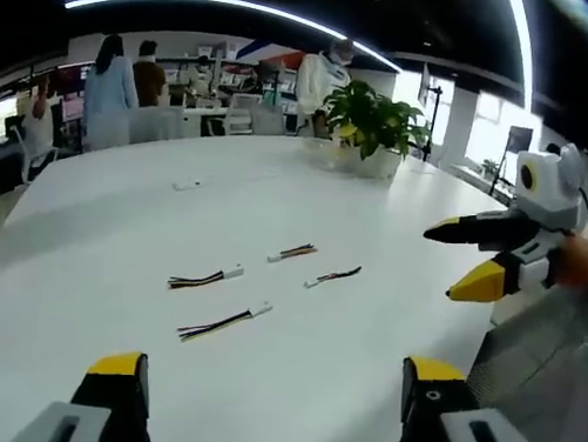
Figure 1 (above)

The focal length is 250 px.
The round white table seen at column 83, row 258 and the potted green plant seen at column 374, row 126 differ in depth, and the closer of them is the round white table.
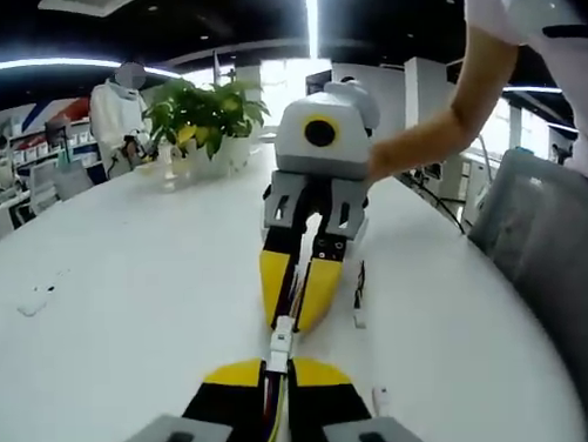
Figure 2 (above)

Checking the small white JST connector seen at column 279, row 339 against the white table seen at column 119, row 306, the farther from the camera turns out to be the white table.
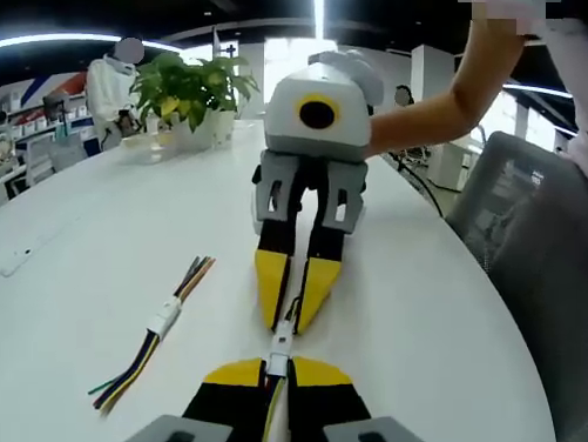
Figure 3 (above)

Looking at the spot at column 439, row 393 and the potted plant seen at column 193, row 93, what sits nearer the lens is the spot at column 439, row 393.
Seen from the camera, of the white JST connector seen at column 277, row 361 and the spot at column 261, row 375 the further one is the white JST connector seen at column 277, row 361.
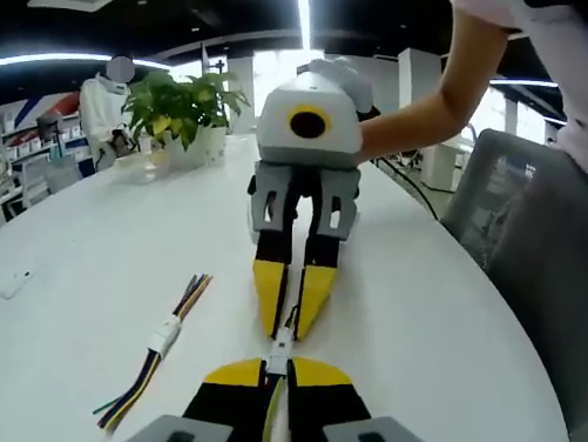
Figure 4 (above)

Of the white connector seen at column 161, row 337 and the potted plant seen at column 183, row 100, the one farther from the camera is the potted plant.
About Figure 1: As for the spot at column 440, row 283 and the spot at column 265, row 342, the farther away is the spot at column 440, row 283.
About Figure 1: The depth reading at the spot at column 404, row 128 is 0.705 m.
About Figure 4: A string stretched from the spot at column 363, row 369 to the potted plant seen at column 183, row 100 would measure 0.709 m.
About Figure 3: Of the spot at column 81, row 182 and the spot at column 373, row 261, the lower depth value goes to the spot at column 373, row 261.
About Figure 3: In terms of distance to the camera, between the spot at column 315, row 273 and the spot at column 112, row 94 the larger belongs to the spot at column 112, row 94.
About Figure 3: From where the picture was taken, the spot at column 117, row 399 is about 0.087 m away.
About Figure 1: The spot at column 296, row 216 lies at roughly 0.458 m from the camera.
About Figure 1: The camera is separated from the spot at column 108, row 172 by 0.550 m.
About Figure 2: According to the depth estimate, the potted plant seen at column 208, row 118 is 0.600 m from the camera.
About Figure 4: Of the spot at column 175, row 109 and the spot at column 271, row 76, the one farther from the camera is the spot at column 271, row 76.
